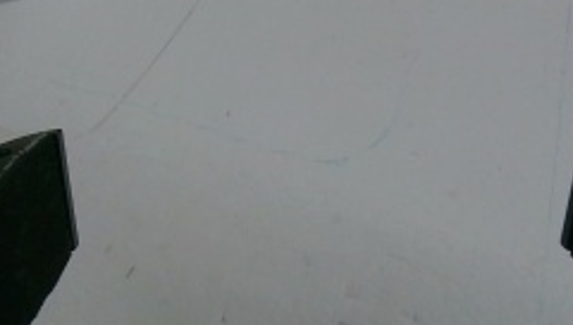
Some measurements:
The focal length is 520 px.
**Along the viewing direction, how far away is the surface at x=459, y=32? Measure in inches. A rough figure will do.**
Looks like 11 inches.

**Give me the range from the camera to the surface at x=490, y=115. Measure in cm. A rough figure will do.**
The camera is 25 centimeters from the surface at x=490, y=115.

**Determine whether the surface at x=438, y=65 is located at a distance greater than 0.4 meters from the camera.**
no

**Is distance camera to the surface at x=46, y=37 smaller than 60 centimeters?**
yes

